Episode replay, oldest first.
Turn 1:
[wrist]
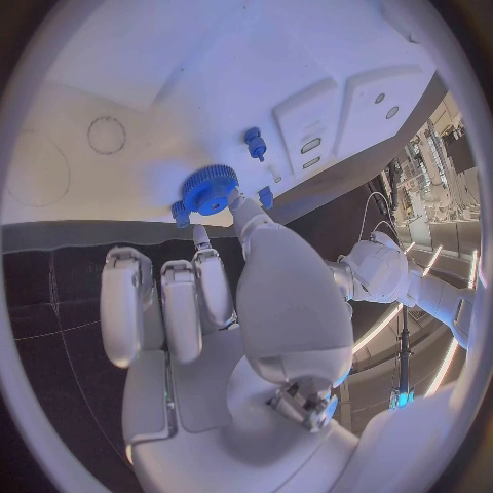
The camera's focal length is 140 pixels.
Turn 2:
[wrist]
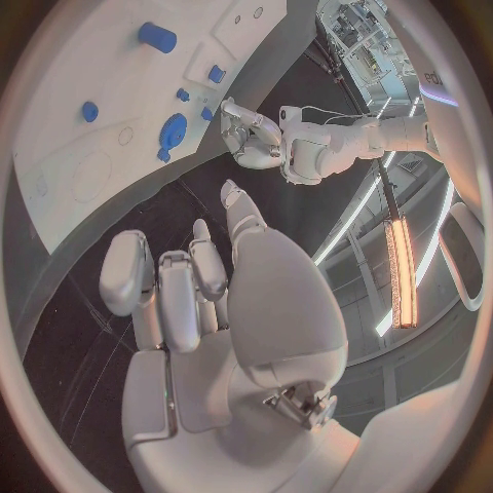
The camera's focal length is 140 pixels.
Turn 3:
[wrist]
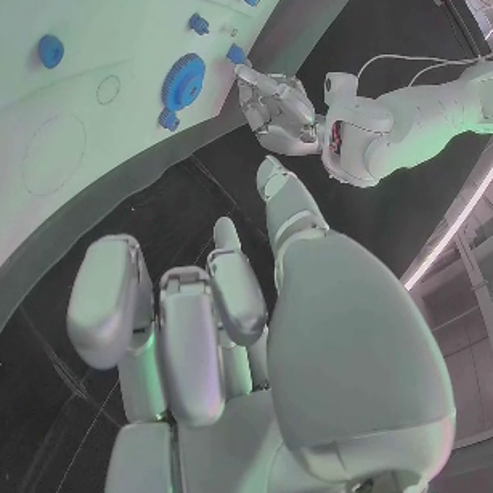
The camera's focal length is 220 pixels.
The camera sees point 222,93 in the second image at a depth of 26 cm.
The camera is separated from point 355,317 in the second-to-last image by 199 cm.
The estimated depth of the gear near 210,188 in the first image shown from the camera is 12 cm.
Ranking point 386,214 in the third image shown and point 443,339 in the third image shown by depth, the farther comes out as point 443,339 in the third image shown.
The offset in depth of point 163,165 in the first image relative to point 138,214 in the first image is -4 cm.
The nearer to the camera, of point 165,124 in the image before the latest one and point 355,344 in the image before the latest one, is point 165,124 in the image before the latest one.
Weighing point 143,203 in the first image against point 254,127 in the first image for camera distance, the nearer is point 254,127 in the first image.
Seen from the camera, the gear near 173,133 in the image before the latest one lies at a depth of 20 cm.
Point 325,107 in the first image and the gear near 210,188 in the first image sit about 12 cm from each other.
